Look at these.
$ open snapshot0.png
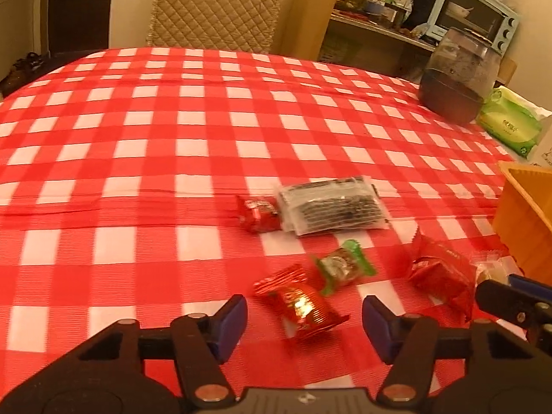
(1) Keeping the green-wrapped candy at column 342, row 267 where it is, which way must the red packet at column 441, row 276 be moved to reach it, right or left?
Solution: left
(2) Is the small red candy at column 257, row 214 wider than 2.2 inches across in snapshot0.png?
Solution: no
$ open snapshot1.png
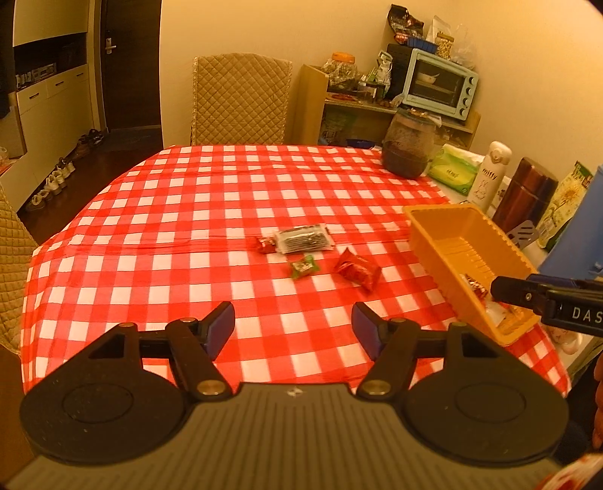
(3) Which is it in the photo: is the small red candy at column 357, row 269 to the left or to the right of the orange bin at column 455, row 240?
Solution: left
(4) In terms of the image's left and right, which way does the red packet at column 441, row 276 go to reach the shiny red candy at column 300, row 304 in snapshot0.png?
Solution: left
